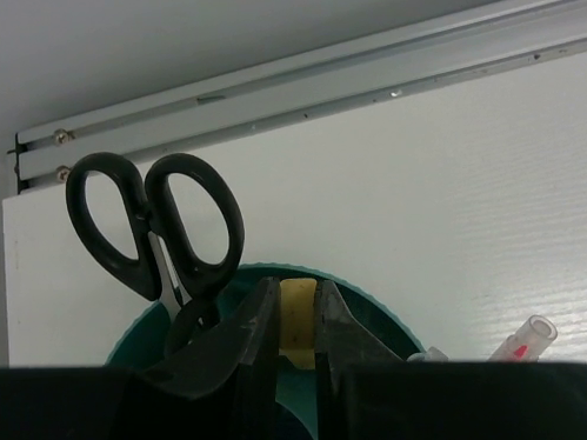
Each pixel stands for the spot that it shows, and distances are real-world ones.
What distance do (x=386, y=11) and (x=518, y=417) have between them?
0.335 metres

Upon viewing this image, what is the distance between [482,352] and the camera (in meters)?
0.241

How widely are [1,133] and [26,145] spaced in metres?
0.050

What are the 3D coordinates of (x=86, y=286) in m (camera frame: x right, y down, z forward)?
(-0.135, 0.044, 0.304)

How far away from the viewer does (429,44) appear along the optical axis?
30.7 cm

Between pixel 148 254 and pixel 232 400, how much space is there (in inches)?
4.60

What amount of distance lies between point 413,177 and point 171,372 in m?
0.221

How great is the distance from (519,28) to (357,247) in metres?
0.180

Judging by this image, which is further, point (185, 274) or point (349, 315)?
point (185, 274)

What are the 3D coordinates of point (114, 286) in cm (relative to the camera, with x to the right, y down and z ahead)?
(-11.5, 4.3, 29.9)

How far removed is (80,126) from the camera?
14.04 inches

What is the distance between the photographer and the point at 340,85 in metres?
0.312

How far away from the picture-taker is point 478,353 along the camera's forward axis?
0.241m

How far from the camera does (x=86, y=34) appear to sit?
0.304 metres

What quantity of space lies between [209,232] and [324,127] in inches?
3.84

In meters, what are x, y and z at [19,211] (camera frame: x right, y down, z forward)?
(-0.191, -0.006, 0.328)

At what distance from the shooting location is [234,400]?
0.215 ft

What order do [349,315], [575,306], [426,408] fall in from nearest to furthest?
[426,408] < [349,315] < [575,306]

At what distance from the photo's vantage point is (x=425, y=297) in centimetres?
25.4

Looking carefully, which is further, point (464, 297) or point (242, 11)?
point (242, 11)

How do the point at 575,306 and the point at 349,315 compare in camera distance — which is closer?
the point at 349,315

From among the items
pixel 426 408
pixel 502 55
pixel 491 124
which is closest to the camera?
pixel 426 408

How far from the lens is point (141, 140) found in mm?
339
